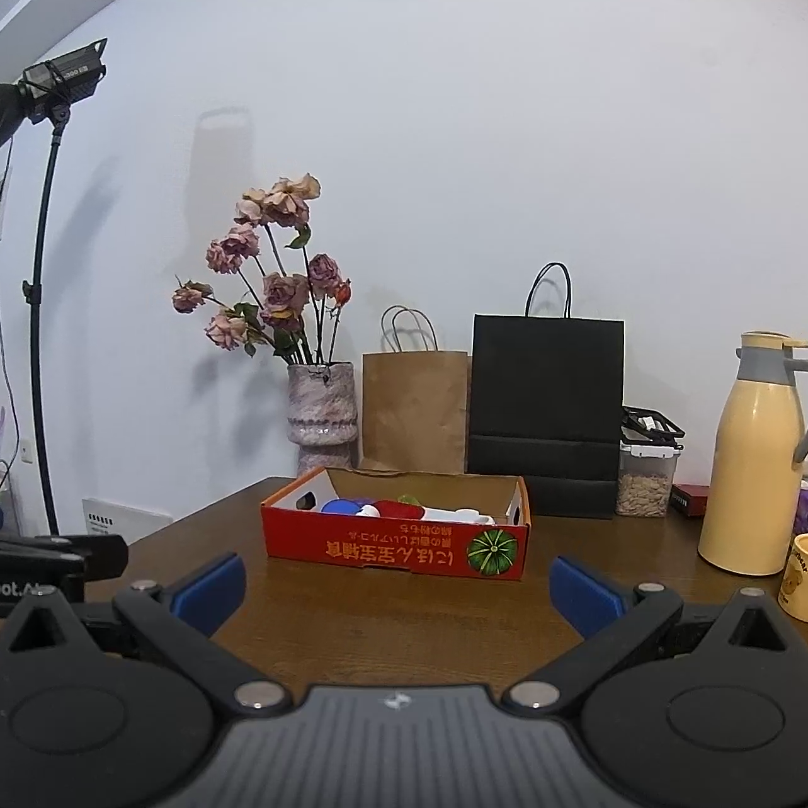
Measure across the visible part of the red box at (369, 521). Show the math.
True size ≈ 32.3 cm
Opposite edges: (261, 517), (529, 529)
Size in the image = sqrt((529 - 261)^2 + (529 - 517)^2) = 268 px
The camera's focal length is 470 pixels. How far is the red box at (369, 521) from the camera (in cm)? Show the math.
Depth = focal length * true size / size in the image = 470 * 32.3 / 268 = 56.6 cm
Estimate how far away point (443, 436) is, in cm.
81.6
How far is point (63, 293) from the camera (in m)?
1.14
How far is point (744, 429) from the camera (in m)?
0.47
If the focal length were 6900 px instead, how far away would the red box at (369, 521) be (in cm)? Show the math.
Depth = focal length * true size / size in the image = 6900 * 32.3 / 268 = 831.6 cm
